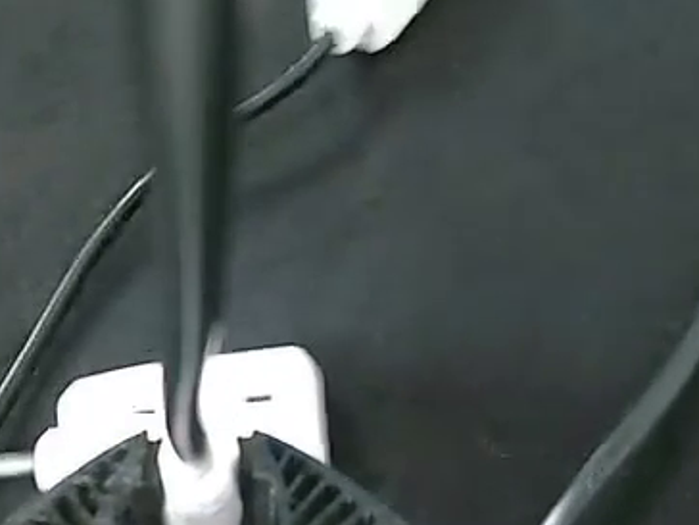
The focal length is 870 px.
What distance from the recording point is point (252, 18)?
0.197m

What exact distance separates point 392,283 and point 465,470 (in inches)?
1.58

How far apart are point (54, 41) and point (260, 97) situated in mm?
50

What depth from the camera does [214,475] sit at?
119 mm

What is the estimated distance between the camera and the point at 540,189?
7.41 inches

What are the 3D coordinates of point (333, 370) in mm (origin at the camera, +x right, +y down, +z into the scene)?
(-3, 22, 179)

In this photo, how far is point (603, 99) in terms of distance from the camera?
0.633 feet

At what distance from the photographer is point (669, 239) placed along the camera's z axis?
0.186 meters

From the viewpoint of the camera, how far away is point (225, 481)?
0.119m

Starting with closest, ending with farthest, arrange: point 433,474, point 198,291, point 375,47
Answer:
point 198,291 → point 433,474 → point 375,47

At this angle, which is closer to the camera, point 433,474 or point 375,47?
point 433,474

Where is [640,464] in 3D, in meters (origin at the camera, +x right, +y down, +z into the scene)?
(0.056, 0.039, 0.176)

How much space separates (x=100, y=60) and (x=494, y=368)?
0.109 meters

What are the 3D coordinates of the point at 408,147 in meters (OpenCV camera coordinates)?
(0.012, -0.024, 0.190)

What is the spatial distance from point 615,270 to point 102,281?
0.348 ft

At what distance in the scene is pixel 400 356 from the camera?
18.0 cm

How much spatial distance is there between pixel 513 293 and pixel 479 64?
0.165 ft

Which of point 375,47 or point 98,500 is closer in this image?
point 98,500

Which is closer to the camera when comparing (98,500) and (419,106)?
(98,500)

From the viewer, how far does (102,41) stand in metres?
0.195

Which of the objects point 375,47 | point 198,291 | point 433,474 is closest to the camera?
point 198,291

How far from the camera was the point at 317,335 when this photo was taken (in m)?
0.180

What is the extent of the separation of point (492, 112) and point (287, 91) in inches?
1.73
